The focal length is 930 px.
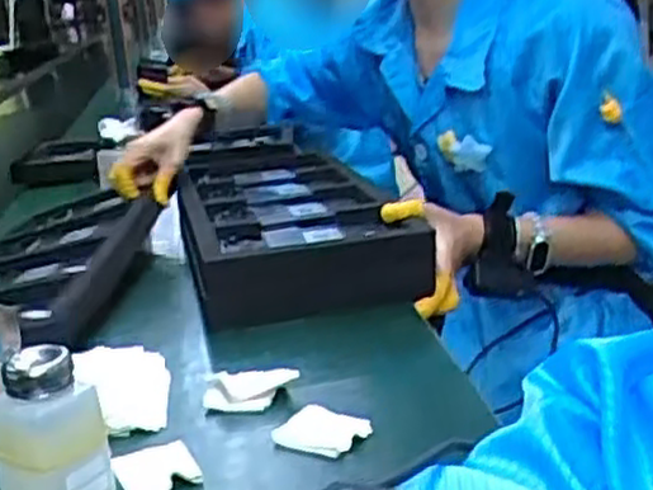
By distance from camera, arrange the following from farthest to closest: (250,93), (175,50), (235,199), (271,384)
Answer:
1. (175,50)
2. (250,93)
3. (235,199)
4. (271,384)

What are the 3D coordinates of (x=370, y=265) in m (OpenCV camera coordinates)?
(0.039, 0.019, 0.829)

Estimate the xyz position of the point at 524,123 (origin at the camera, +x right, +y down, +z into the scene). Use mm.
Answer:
(192, -118, 911)

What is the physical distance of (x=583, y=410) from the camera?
0.379m

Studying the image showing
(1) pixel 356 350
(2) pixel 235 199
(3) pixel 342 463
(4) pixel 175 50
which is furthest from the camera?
(4) pixel 175 50

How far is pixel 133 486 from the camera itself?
0.574 m

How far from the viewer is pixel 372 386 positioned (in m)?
0.678

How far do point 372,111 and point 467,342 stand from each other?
0.330m

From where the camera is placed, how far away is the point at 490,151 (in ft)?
3.079

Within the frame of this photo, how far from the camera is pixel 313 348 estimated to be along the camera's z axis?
765 mm

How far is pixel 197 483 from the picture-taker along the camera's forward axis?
571 mm

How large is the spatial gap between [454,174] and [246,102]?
1.058 feet

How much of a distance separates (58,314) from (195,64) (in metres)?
1.401

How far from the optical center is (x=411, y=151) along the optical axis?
3.366 feet

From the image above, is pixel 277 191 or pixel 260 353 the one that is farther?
pixel 277 191

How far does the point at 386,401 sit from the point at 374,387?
0.026 meters

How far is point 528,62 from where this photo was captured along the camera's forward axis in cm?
89.0

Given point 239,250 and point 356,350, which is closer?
point 356,350

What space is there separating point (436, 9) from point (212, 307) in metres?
0.388

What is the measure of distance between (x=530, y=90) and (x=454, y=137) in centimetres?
8.8

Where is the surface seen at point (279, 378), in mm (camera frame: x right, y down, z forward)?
(-35, 99, 684)

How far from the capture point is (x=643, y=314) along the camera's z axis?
1068mm

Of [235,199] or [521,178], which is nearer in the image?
[521,178]
